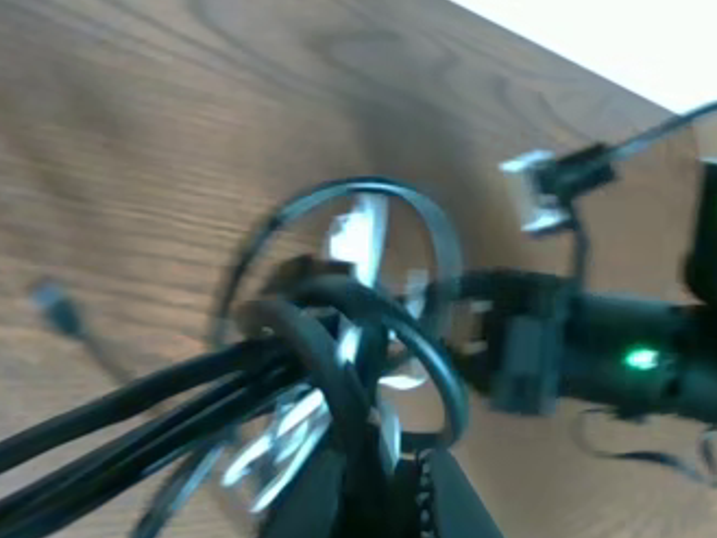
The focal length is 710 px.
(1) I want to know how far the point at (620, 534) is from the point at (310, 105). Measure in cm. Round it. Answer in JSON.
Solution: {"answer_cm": 49}
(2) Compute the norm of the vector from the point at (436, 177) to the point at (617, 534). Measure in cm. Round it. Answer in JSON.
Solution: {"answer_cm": 38}
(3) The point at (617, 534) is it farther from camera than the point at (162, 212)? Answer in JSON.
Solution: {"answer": true}
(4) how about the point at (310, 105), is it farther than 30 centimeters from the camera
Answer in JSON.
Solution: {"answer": true}
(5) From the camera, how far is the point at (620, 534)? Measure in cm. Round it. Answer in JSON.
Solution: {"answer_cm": 67}
